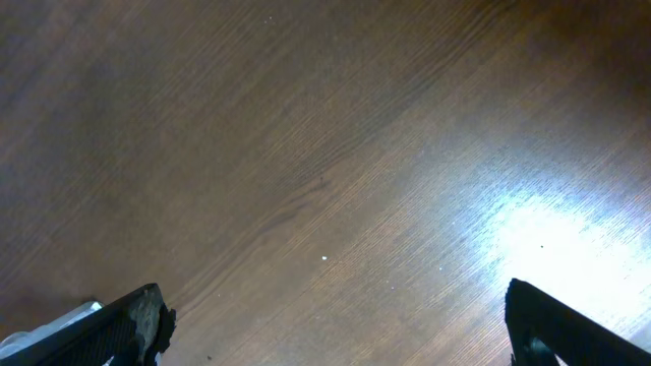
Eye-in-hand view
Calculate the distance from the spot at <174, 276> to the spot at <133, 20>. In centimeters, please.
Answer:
29 centimeters.
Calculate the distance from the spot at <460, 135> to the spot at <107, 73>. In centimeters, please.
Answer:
39 centimeters.
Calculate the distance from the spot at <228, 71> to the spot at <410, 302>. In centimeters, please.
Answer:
33 centimeters.
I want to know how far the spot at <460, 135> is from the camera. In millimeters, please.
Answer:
360 millimeters.
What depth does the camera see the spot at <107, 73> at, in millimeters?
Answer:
361 millimeters.
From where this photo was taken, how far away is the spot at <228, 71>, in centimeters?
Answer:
36 centimeters.
